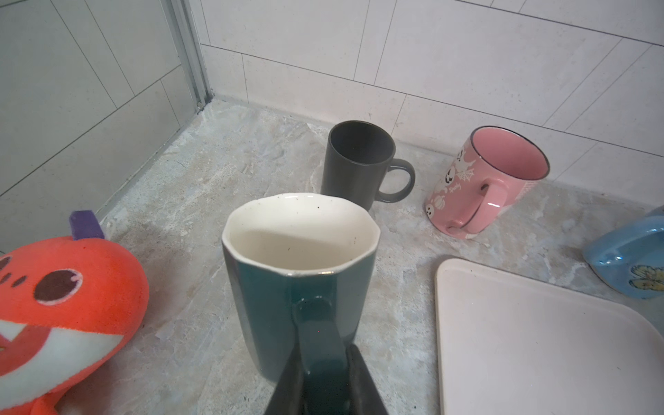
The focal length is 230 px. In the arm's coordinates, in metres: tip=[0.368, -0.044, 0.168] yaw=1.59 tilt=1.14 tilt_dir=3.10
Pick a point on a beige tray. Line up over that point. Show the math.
Beige tray: pixel (543, 349)
Going straight down, the gripper lands at: (302, 384)
Gap right in the image ~ 0.262 m
Gap up in the image ~ 0.031 m
Image right, in the arm's axes = (cos(yaw), sin(yaw)) = (cos(1.59), sin(1.59)) = (-0.019, 1.000)
Image up, in the arm's axes = (-sin(yaw), cos(yaw)) = (-1.000, -0.019)
Move = gap right * image right + gap up * image up = 0.262 * (-0.019, 1.000) + 0.031 * (-1.000, -0.019) = (-0.036, 0.261) m
New position = tip + move = (0.368, -0.044) + (-0.036, 0.261) = (0.332, 0.217) m
Distance to move = sqrt((-0.036)**2 + 0.261**2) = 0.263 m
Lined up already (within 0.02 m)? 0.263 >= 0.02, so no
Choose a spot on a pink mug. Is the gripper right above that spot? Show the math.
Pink mug: pixel (487, 186)
Going straight down, the gripper lands at: (302, 384)
Gap right in the image ~ 0.186 m
Gap up in the image ~ 0.159 m
Image right, in the arm's axes = (cos(yaw), sin(yaw)) = (cos(1.59), sin(1.59)) = (-0.019, 1.000)
Image up, in the arm's axes = (-sin(yaw), cos(yaw)) = (-1.000, -0.019)
Move = gap right * image right + gap up * image up = 0.186 * (-0.019, 1.000) + 0.159 * (-1.000, -0.019) = (-0.163, 0.183) m
New position = tip + move = (0.368, -0.044) + (-0.163, 0.183) = (0.205, 0.139) m
Distance to move = sqrt((-0.163)**2 + 0.183**2) = 0.245 m
Lined up (within 0.02 m)? 0.245 >= 0.02, so no
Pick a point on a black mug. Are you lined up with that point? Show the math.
Black mug: pixel (349, 180)
Going straight down, the gripper lands at: (302, 384)
Gap right in the image ~ 0.042 m
Gap up in the image ~ 0.183 m
Image right, in the arm's axes = (cos(yaw), sin(yaw)) = (cos(1.59), sin(1.59)) = (-0.019, 1.000)
Image up, in the arm's axes = (-sin(yaw), cos(yaw)) = (-1.000, -0.019)
Move = gap right * image right + gap up * image up = 0.042 * (-0.019, 1.000) + 0.183 * (-1.000, -0.019) = (-0.184, 0.039) m
New position = tip + move = (0.368, -0.044) + (-0.184, 0.039) = (0.184, -0.005) m
Distance to move = sqrt((-0.184)**2 + 0.039**2) = 0.188 m
Lined up (within 0.02 m)? 0.188 >= 0.02, so no
